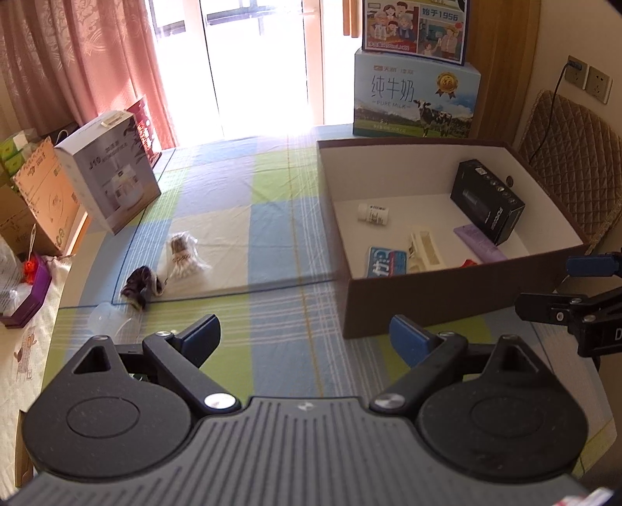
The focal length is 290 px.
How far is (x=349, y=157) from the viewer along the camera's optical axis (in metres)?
0.41

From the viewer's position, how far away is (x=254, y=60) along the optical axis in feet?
4.44

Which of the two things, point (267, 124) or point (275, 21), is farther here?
point (267, 124)

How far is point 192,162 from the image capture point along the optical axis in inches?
23.29

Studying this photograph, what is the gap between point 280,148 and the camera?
608mm

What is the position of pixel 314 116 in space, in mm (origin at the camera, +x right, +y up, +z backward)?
(50, 805, -1643)

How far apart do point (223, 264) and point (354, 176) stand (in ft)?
0.78

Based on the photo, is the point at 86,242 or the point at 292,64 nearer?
the point at 86,242

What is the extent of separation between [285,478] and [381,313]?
0.25m

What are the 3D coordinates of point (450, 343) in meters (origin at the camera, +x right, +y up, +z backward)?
(0.050, -0.033, -0.088)

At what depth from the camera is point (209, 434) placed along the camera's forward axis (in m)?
0.05

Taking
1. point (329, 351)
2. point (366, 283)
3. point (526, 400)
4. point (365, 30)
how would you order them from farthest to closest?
point (365, 30) → point (329, 351) → point (366, 283) → point (526, 400)

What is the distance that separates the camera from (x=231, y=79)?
55.29 inches

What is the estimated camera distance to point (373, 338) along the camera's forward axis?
1.037 ft

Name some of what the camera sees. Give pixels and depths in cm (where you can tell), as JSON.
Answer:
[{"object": "purple tube", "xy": [480, 243], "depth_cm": 37.4}, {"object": "brown box", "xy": [427, 308], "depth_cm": 27.9}, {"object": "white appliance carton", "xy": [112, 174], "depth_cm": 40.1}, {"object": "black carton", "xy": [486, 199], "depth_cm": 37.9}, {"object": "cream clip", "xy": [424, 249], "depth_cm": 36.3}, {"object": "red wrapper", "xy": [469, 263]}]

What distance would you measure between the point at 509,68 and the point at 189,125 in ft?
5.07

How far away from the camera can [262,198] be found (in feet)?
1.62

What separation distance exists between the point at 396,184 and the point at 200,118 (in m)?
1.45
